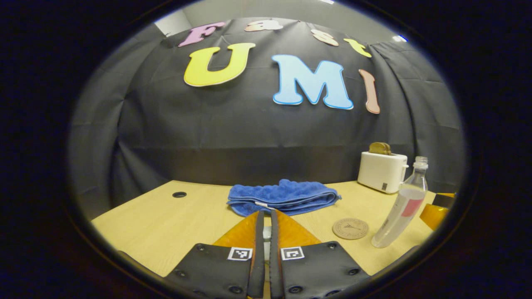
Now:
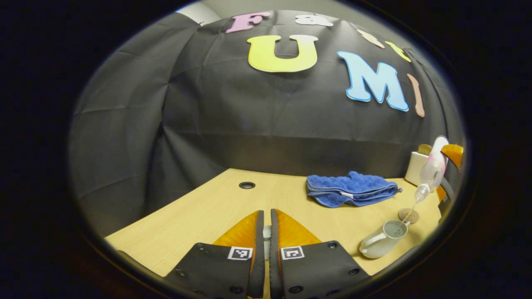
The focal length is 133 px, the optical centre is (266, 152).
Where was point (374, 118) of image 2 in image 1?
[307, 121]
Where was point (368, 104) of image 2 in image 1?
[299, 106]
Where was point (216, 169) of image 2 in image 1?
[161, 181]
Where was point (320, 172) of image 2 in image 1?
[248, 182]
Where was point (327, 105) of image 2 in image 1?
[251, 113]
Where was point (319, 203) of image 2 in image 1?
[235, 212]
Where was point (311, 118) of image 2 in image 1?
[235, 128]
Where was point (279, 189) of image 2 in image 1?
[204, 199]
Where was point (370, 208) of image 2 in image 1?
[299, 218]
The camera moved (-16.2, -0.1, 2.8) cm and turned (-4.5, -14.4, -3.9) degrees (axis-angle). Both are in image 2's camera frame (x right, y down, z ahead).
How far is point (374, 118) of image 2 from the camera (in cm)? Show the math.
Match in image 1: (307, 121)
Lens distortion: too large to triangulate
Estimated depth ≈ 41.2 cm
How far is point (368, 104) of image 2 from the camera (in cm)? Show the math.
Match in image 1: (299, 106)
Lens distortion: too large to triangulate
Estimated depth ≈ 40.9 cm
